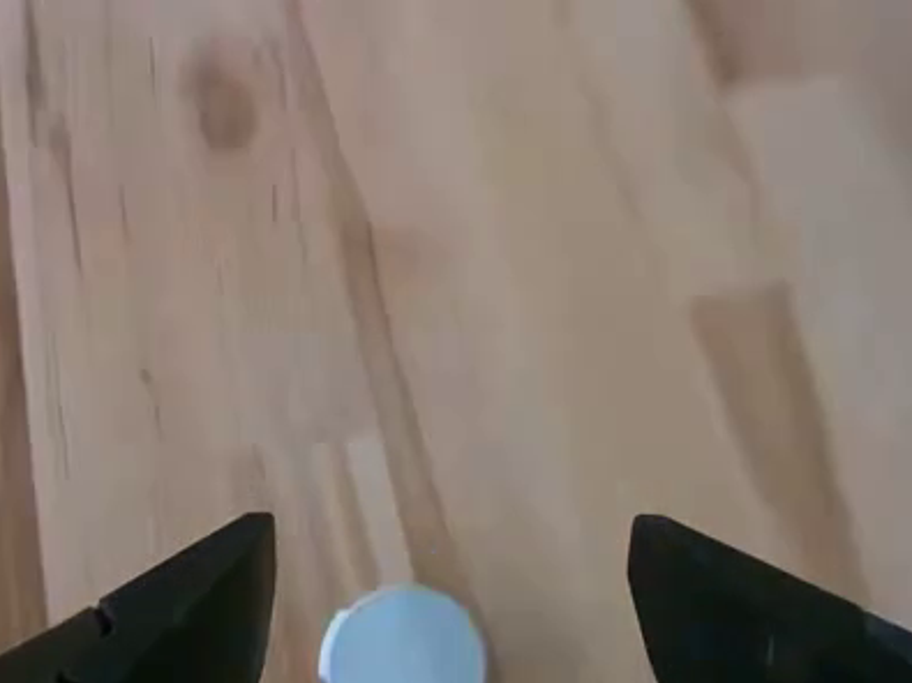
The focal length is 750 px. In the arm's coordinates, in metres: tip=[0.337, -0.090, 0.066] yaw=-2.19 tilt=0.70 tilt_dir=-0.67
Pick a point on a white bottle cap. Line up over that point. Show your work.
White bottle cap: at (405, 670)
Spot straight below the gripper: (426, 610)
Error right in the image ≈ -0.008 m
Error up in the image ≈ -0.016 m
Image right, in the arm's axes = (cos(yaw), sin(yaw)) = (cos(-2.19), sin(-2.19)) = (-0.580, -0.814)
Image up, in the arm's axes = (-sin(yaw), cos(yaw)) = (0.814, -0.580)
Move = error right * image right + error up * image up = -0.008 * (-0.580, -0.814) + (-0.016) * (0.814, -0.580) = (-0.008, 0.016) m
New position = tip + move = (0.337, -0.090) + (-0.008, 0.016) = (0.329, -0.074) m
Length of the move = sqrt((-0.008)^2 + 0.016^2) = 0.018 m
Already lined up (within 0.02 m)? 0.018 < 0.02, so yes
